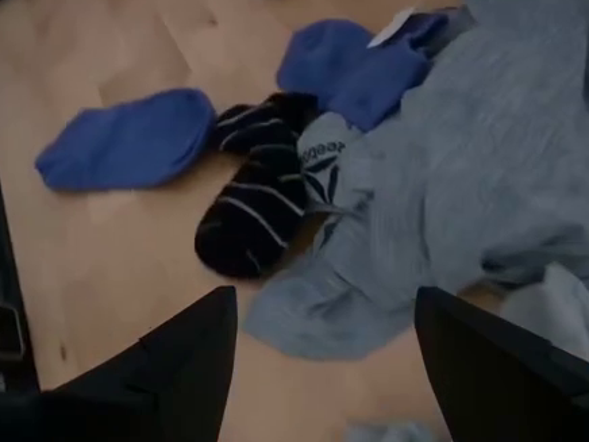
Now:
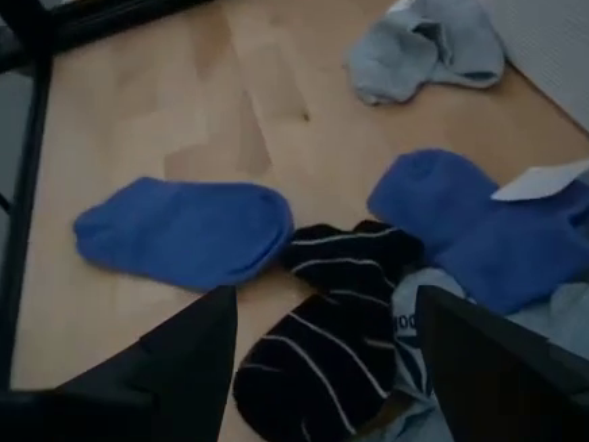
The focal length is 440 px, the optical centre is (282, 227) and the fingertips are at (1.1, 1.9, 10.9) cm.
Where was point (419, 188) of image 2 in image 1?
[313, 55]
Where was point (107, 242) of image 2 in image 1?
[68, 170]
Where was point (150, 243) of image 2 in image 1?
[104, 162]
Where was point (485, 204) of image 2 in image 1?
[362, 53]
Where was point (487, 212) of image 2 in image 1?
[363, 59]
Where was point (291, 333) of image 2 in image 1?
[229, 194]
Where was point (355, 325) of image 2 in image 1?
[273, 171]
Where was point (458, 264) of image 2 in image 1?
[343, 103]
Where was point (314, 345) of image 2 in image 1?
[247, 195]
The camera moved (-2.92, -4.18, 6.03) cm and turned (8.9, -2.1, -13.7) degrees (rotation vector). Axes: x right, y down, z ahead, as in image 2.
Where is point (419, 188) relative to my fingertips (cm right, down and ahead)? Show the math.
Same point in image 1: (313, 55)
Lens distortion: small
With the camera's turn undone = (313, 55) rotated by (-8.9, 2.1, 13.7) degrees = (358, 142)
Shift in x = 358 − 419 = -61 px
Pixels from centre = 358 − 282 = 76 px
Depth = (focal length × move right − pixels from centre × move ahead) ÷ shift = (440 × (-2.92) − 76 × 6.03) ÷ (-61) = (-1284.8 − 458.28) ÷ (-61) = -1743.08 ÷ (-61) = 28.6 cm
Right of the camera = (x − centre x) × depth ÷ focal length = (419 − 282) × 28.6 ÷ 440 = 8.9 cm
Down from the camera = (y − centre y) × depth ÷ focal length = (188 − 227) × 28.6 ÷ 440 = -2.5 cm
From the fingertips = (right, down, depth) − fingertips = (8.9, -2.5, 28.6) − (1.1, 1.9, 10.9) = (7.8, -4.4, 17.7) cm
Is that point where the fingertips would close? no
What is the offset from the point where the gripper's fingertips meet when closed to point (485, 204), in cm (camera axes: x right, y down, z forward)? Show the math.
Same point in image 1: (362, 53)
Lens distortion: small
With the camera's turn undone = (362, 53) rotated by (-8.9, 2.1, 13.7) degrees = (405, 151)
Shift in x = 405 − 485 = -80 px
Pixels from centre = 405 − 282 = 123 px
Depth = (focal length × move right − pixels from centre × move ahead) ÷ shift = (440 × (-2.92) − 123 × 6.03) ÷ (-80) = (-1284.8 − 741.69) ÷ (-80) = -2026.49 ÷ (-80) = 25.3 cm
Right of the camera = (x − centre x) × depth ÷ focal length = (485 − 282) × 25.3 ÷ 440 = 11.7 cm
Down from the camera = (y − centre y) × depth ÷ focal length = (204 − 227) × 25.3 ÷ 440 = -1.3 cm
From the fingertips = (right, down, depth) − fingertips = (11.7, -1.3, 25.3) − (1.1, 1.9, 10.9) = (10.6, -3.2, 14.4) cm
Is that point where the fingertips would close? no
